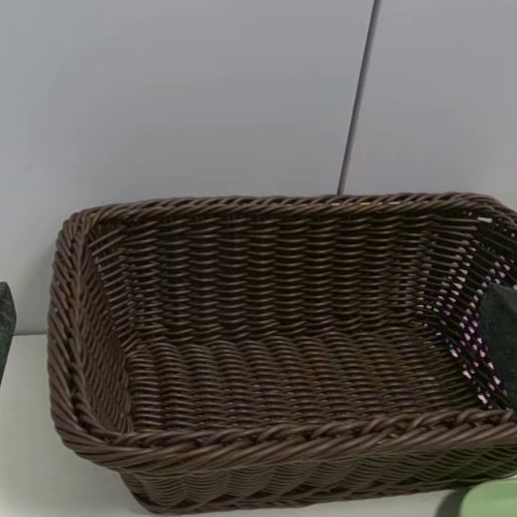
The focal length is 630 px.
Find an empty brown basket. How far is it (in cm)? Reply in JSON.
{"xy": [293, 440], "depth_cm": 27.0}
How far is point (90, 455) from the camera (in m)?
0.266
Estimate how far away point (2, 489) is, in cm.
36.1
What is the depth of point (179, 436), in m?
0.271
